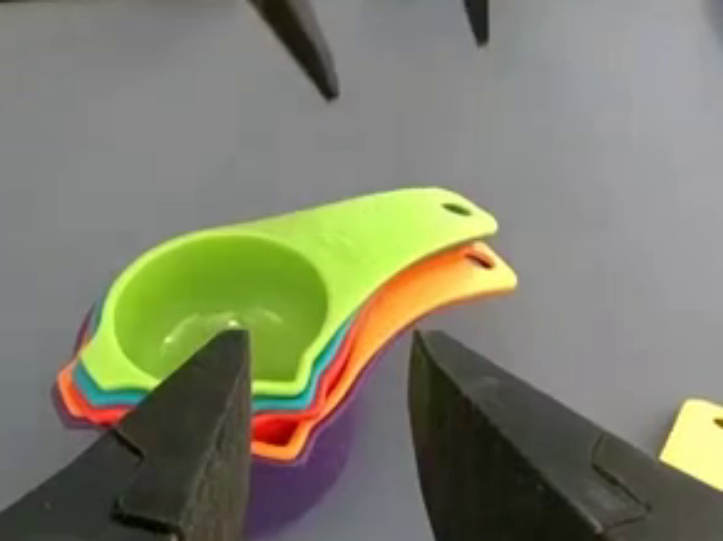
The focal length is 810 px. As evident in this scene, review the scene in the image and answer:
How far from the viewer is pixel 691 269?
0.33 meters

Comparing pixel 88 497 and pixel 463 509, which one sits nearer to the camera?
pixel 88 497

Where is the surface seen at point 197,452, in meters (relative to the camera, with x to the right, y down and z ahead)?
(-0.014, 0.016, 0.071)

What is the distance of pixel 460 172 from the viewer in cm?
36.7

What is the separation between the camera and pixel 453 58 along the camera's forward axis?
1.442 feet

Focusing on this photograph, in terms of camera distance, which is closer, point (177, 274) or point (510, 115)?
point (177, 274)

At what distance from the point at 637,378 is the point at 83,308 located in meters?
0.20

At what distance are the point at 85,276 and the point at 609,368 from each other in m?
0.20

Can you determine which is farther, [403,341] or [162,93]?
[162,93]

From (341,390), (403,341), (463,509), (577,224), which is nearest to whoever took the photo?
(463,509)

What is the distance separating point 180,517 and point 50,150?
0.35m

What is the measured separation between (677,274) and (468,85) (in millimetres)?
150

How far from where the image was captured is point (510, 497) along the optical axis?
7.9cm

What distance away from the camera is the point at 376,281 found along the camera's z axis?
0.747 ft

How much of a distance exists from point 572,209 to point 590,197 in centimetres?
1.2

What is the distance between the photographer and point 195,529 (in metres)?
0.06

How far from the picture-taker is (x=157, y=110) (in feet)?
1.32

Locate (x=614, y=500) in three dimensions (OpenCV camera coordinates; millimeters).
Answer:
(20, 18, 69)

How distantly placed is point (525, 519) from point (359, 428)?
0.639 ft

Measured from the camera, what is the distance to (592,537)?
0.07 metres

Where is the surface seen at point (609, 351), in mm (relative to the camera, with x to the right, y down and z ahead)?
(85, 28, 295)

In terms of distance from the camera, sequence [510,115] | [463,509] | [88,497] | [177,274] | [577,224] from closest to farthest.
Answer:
[88,497]
[463,509]
[177,274]
[577,224]
[510,115]

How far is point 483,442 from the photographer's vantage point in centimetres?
8.5
